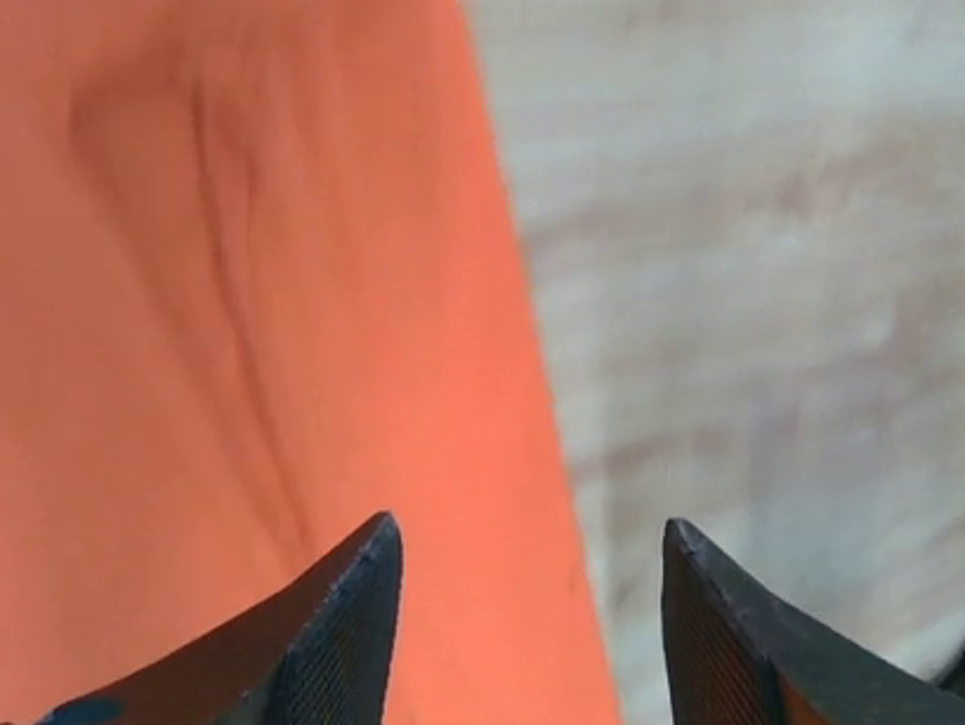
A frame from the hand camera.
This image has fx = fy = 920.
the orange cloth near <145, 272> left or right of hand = left
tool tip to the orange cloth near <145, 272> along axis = 134 mm
